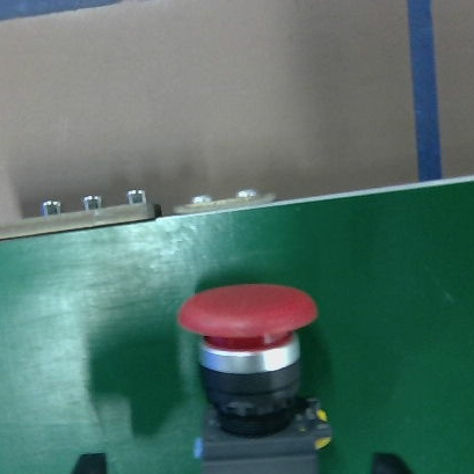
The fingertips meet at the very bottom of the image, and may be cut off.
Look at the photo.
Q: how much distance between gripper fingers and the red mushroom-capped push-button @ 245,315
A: 1.9in
